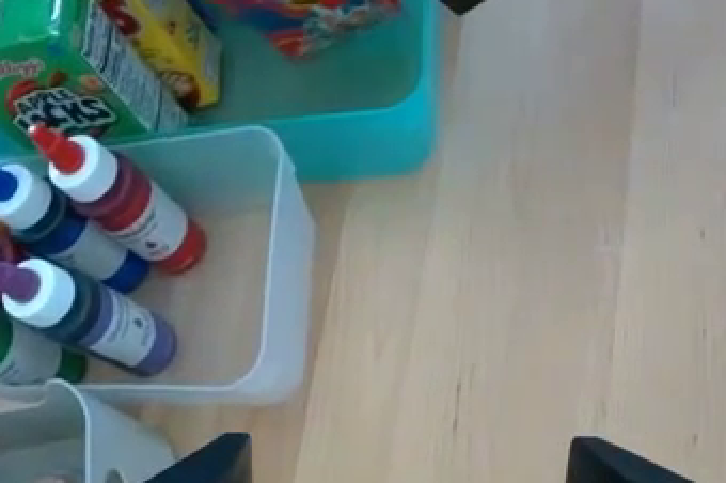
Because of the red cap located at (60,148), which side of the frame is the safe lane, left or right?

right

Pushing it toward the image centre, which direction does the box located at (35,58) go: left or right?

right

